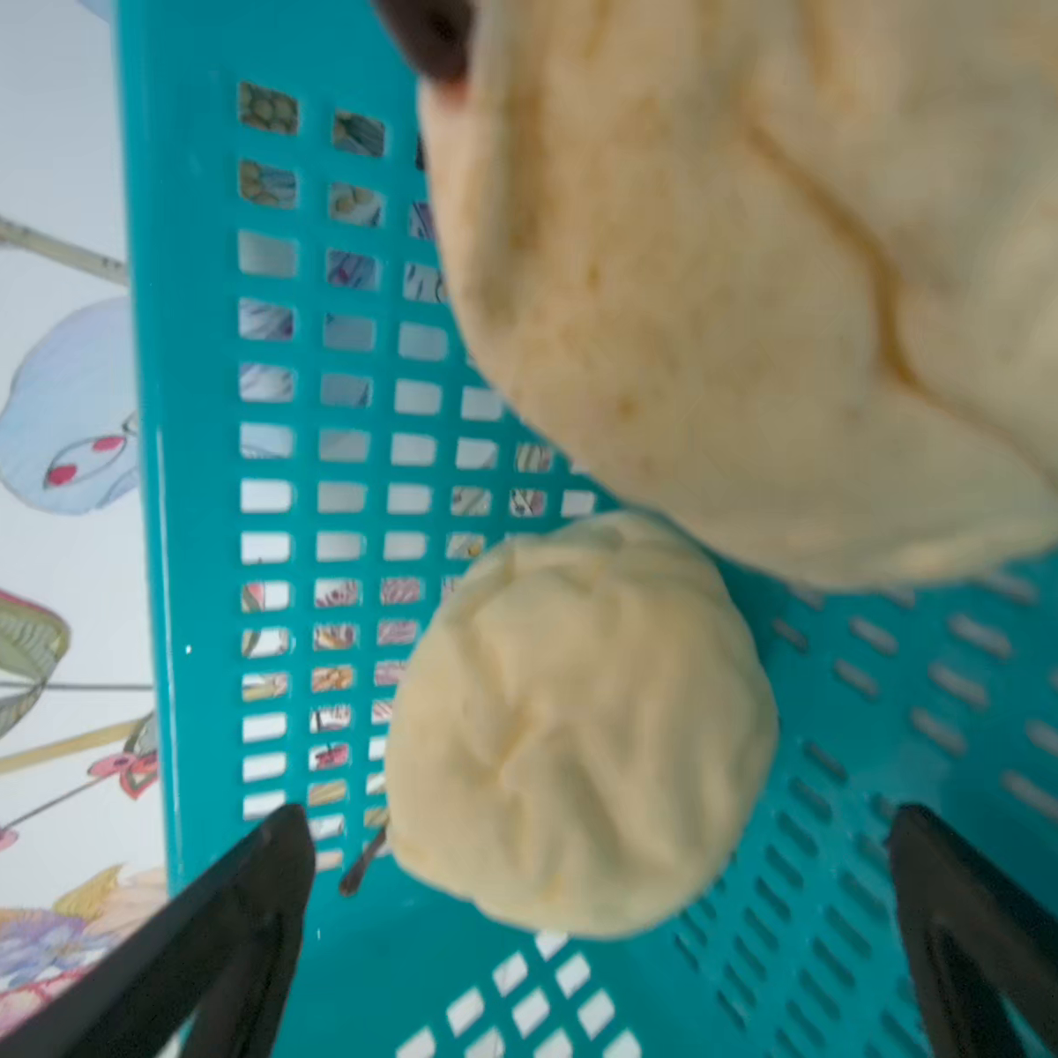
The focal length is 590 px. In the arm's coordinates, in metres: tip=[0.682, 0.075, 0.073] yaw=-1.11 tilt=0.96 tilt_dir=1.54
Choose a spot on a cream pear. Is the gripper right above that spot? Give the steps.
Cream pear: at (576, 723)
Spot straight below the gripper: (601, 845)
Error right in the picture ≈ 0.004 m
Error up in the picture ≈ 0.021 m
Picture right, in the arm's axes = (cos(yaw), sin(yaw)) = (cos(-1.11), sin(-1.11)) = (0.445, -0.896)
Picture up, in the arm's axes = (-sin(yaw), cos(yaw)) = (0.896, 0.445)
Move = error right · picture right + error up · picture up = 0.004 · (0.445, -0.896) + 0.021 · (0.896, 0.445) = (0.021, 0.006) m
Target = tip + move = (0.682, 0.075) + (0.021, 0.006) = (0.703, 0.081) m
Length of the move = √(0.021² + 0.006²) = 0.022 m
Lined up (within 0.02 m)? 0.022 ≥ 0.02, so no
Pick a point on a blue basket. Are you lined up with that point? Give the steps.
Blue basket: at (192, 368)
Spot straight below the gripper: (601, 845)
Error right in the picture ≈ -0.057 m
Error up in the picture ≈ 0.072 m
Picture right, in the arm's axes = (cos(yaw), sin(yaw)) = (cos(-1.11), sin(-1.11)) = (0.445, -0.896)
Picture up, in the arm's axes = (-sin(yaw), cos(yaw)) = (0.896, 0.445)
Move = error right · picture right + error up · picture up = -0.057 · (0.445, -0.896) + 0.072 · (0.896, 0.445) = (0.039, 0.083) m
Target = tip + move = (0.682, 0.075) + (0.039, 0.083) = (0.721, 0.158) m
Length of the move = √(0.039² + 0.083²) = 0.092 m
Lined up (within 0.02 m)? 0.092 ≥ 0.02, so no
